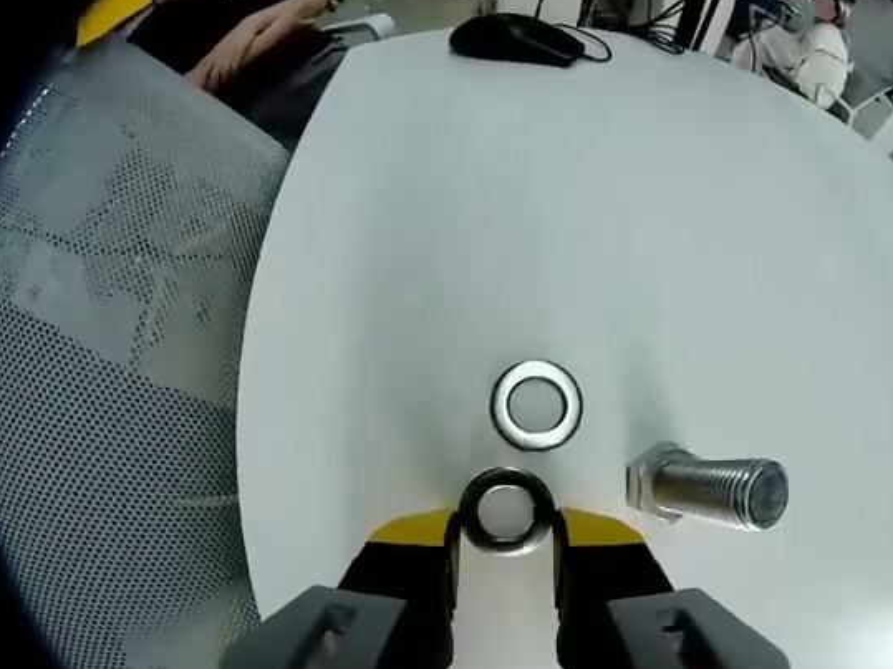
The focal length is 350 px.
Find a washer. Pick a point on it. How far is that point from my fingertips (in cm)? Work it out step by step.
Where the fingertips would meet: pixel (521, 501), depth ≈ 12.8 cm
Washer: pixel (530, 370), depth ≈ 14.2 cm
Forward = object depth - fingertip depth = 14.2 - 12.8 = 1.4 cm
Right of the fingertips ≈ 0.4 cm
Down from the fingertips ≈ -5.1 cm
Straight-line distance = √(forward² + right² + down²) = √(1.4² + 0.4² + (-5.1)²) = 5.3 cm
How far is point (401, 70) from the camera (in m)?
0.215
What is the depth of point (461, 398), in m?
0.141
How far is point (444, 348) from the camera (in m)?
0.146
